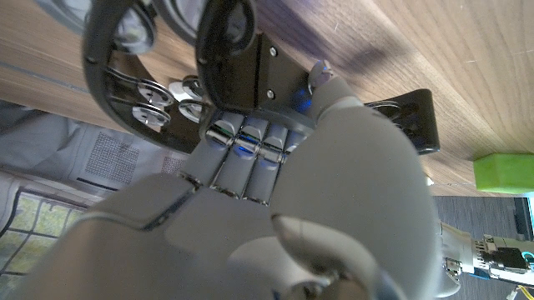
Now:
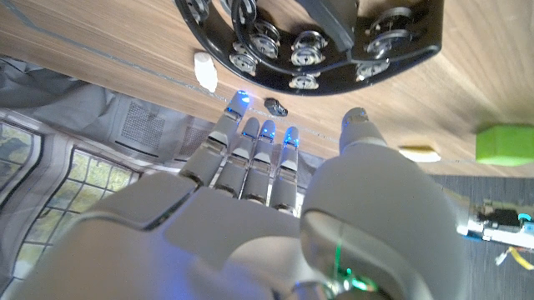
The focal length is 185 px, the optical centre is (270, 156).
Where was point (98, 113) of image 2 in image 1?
[57, 147]
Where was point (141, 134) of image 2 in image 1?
[110, 168]
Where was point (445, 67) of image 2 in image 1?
[452, 99]
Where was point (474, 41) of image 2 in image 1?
[490, 73]
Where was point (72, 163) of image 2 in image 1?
[16, 210]
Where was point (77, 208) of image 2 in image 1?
[17, 268]
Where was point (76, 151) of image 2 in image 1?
[22, 194]
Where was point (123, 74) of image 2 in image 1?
[86, 104]
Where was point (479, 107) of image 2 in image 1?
[481, 138]
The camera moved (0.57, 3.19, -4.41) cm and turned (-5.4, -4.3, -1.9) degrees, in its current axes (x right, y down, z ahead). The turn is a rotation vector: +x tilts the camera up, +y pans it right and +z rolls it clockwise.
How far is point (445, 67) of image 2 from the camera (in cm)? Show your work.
Match in image 1: (452, 99)
Lens distortion: small, but non-square pixels can throw off triangulation
Depth by eye ≈ 23.3 cm
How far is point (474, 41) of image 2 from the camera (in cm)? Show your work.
Match in image 1: (490, 73)
Lens distortion: small, but non-square pixels can throw off triangulation
Depth by eye ≈ 19.2 cm
